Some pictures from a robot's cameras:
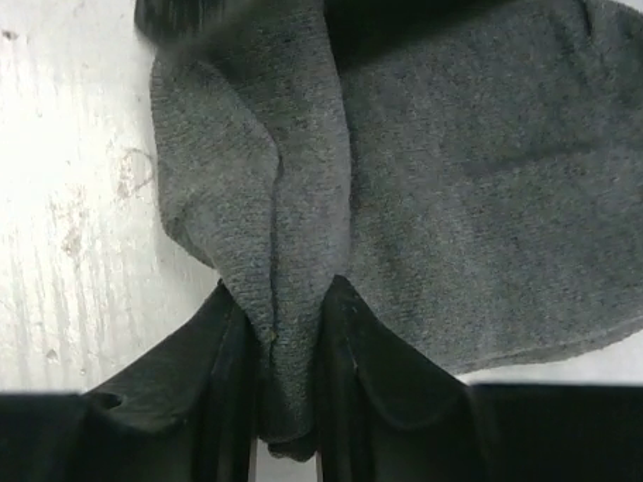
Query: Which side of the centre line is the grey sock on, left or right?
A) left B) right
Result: B
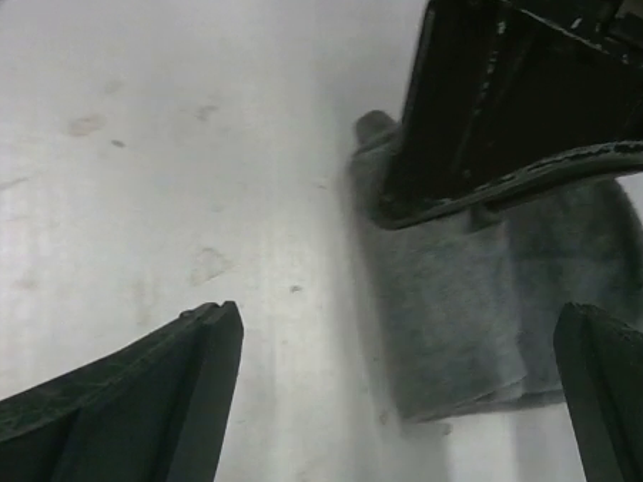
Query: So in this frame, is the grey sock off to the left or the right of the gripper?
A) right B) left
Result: A
